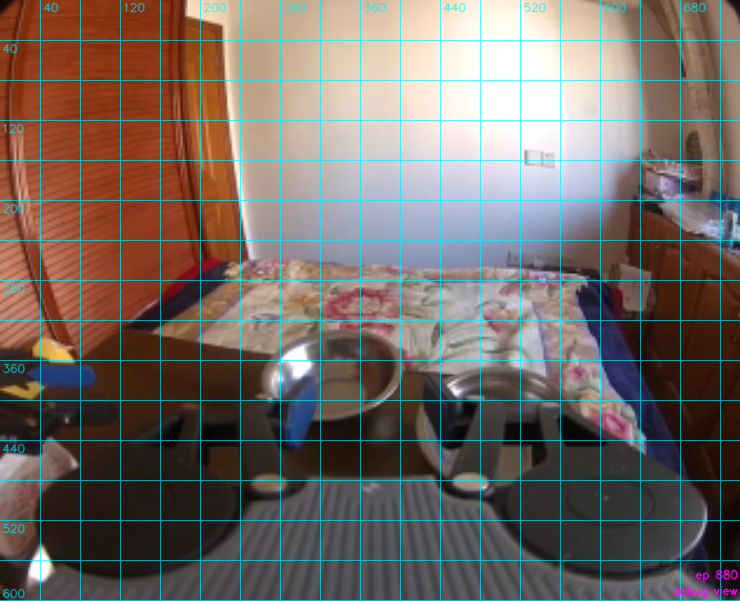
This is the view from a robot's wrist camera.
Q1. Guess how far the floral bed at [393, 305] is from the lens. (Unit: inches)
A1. 43.1

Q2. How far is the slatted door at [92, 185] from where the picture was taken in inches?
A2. 29.5

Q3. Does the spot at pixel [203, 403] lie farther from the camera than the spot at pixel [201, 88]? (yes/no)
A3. No.

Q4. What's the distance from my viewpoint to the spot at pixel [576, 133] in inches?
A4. 57.7

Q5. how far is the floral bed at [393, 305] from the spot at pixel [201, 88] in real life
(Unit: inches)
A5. 74.4

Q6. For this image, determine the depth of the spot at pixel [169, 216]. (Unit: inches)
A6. 43.4

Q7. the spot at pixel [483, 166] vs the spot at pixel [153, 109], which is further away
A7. spot at pixel [483, 166]

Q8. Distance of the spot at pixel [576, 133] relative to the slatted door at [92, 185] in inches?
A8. 86.2

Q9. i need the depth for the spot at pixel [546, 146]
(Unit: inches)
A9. 61.4

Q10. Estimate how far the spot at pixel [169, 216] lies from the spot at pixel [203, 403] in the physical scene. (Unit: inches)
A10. 41.9

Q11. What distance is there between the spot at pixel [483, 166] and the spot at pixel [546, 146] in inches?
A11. 15.2

